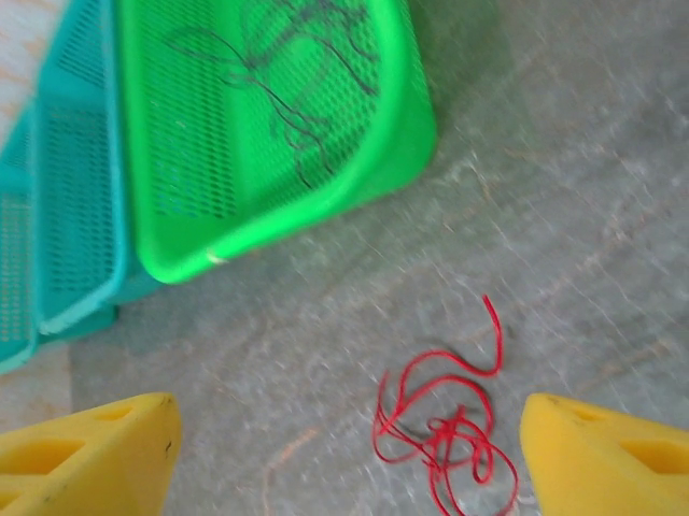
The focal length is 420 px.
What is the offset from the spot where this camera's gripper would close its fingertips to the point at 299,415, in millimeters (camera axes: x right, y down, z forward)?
(-40, 95, 246)

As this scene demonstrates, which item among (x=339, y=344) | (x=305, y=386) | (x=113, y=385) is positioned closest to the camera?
(x=339, y=344)

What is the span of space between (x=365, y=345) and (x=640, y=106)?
0.212m

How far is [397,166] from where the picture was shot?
23.5 centimetres

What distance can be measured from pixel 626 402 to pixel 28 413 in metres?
0.831

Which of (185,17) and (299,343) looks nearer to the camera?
(299,343)

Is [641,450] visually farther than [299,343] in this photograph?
No

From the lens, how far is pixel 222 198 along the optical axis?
0.378 m

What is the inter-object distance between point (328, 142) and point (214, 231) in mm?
127

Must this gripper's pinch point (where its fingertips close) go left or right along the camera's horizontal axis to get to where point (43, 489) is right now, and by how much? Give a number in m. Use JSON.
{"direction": "left", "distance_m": 0.042}

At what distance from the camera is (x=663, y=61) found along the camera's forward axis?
0.196m

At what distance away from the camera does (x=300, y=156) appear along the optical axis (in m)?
0.344

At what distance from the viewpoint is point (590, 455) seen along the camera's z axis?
0.068 m

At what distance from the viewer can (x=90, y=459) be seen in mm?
64

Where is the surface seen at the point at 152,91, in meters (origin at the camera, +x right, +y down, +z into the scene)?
(-0.171, -0.142, 0.364)

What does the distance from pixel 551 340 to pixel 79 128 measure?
0.611 meters

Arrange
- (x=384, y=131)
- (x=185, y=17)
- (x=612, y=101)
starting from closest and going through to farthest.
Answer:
(x=384, y=131) < (x=612, y=101) < (x=185, y=17)

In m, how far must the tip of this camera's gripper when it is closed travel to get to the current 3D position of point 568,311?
0.167

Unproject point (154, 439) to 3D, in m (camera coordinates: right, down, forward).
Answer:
(-0.038, 0.037, 0.083)

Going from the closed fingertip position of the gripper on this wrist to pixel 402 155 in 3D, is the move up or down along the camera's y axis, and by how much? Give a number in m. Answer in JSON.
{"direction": "up", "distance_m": 0.089}

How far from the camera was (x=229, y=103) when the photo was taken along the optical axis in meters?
0.405

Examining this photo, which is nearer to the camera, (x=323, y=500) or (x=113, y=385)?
(x=323, y=500)

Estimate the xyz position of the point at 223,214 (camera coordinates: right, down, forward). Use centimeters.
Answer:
(-11.2, -3.6, 37.4)

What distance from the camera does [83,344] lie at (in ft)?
2.189

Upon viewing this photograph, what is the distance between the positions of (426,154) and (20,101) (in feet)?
2.092

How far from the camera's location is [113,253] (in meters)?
0.533
